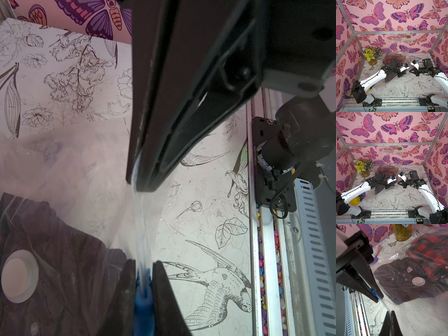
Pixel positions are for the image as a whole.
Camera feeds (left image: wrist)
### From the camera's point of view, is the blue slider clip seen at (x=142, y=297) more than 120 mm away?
no

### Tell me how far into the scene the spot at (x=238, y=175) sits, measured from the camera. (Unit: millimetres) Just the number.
399

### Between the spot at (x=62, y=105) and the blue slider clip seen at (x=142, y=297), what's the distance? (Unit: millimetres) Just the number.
435

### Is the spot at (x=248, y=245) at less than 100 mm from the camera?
no

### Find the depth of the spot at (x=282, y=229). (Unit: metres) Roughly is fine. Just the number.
0.37

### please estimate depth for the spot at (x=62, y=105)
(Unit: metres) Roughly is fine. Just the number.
0.40

